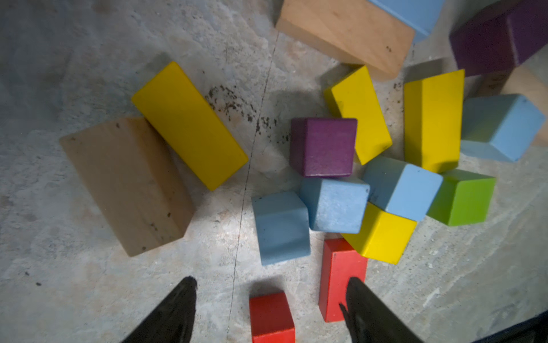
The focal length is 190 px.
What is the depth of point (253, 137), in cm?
12.2
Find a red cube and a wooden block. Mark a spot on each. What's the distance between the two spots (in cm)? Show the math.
Red cube: pixel (271, 317), depth ≈ 13.5 cm
Wooden block: pixel (127, 183), depth ≈ 8.8 cm
Difference in the image plane ≈ 11.2 cm
Depth difference = 13.5 − 8.8 = 4.7 cm
Distance = √(difference in the image plane² + depth difference²) = √(11.2² + 4.7²) = 12.1 cm
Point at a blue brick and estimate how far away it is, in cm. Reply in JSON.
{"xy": [415, 11], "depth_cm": 10.5}
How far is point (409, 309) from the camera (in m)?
0.184
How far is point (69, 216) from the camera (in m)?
0.116
